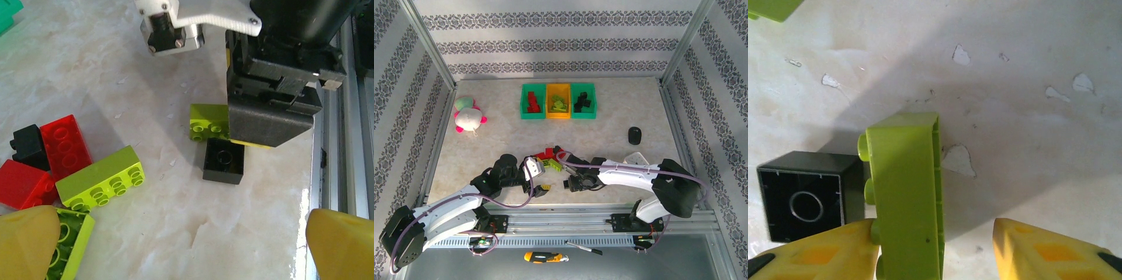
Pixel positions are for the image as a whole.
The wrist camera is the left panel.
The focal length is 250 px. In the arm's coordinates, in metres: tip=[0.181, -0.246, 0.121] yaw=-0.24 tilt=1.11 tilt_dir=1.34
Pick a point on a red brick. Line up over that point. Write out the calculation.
Red brick: at (65, 145)
Where the gripper would land: (184, 268)
Gap right in the image ≈ -0.105 m
Gap up in the image ≈ 0.094 m
Image right, in the arm's axes = (cos(yaw), sin(yaw)) = (cos(-0.24), sin(-0.24)) = (0.971, -0.238)
Image up, in the arm's axes = (-sin(yaw), cos(yaw)) = (0.238, 0.971)
Move = gap right * image right + gap up * image up = -0.105 * (0.971, -0.238) + 0.094 * (0.238, 0.971) = (-0.080, 0.116) m
New position = tip + move = (0.181, -0.246) + (-0.080, 0.116) = (0.101, -0.130) m
Distance to move = sqrt((-0.080)^2 + 0.116^2) = 0.141 m
Already lined up (within 0.02 m)? 0.141 >= 0.02, so no
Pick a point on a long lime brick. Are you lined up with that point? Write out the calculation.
Long lime brick: at (101, 178)
Where the gripper would land: (184, 268)
Gap right in the image ≈ -0.062 m
Gap up in the image ≈ 0.056 m
Image right, in the arm's axes = (cos(yaw), sin(yaw)) = (cos(-0.24), sin(-0.24)) = (0.971, -0.238)
Image up, in the arm's axes = (-sin(yaw), cos(yaw)) = (0.238, 0.971)
Move = gap right * image right + gap up * image up = -0.062 * (0.971, -0.238) + 0.056 * (0.238, 0.971) = (-0.047, 0.069) m
New position = tip + move = (0.181, -0.246) + (-0.047, 0.069) = (0.134, -0.177) m
Distance to move = sqrt((-0.047)^2 + 0.069^2) = 0.083 m
Lined up (within 0.02 m)? 0.083 >= 0.02, so no
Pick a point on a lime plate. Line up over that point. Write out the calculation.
Lime plate: at (70, 242)
Where the gripper would land: (184, 268)
Gap right in the image ≈ -0.080 m
Gap up in the image ≈ 0.013 m
Image right, in the arm's axes = (cos(yaw), sin(yaw)) = (cos(-0.24), sin(-0.24)) = (0.971, -0.238)
Image up, in the arm's axes = (-sin(yaw), cos(yaw)) = (0.238, 0.971)
Move = gap right * image right + gap up * image up = -0.080 * (0.971, -0.238) + 0.013 * (0.238, 0.971) = (-0.075, 0.032) m
New position = tip + move = (0.181, -0.246) + (-0.075, 0.032) = (0.106, -0.214) m
Distance to move = sqrt((-0.075)^2 + 0.032^2) = 0.082 m
Already lined up (within 0.02 m)? 0.082 >= 0.02, so no
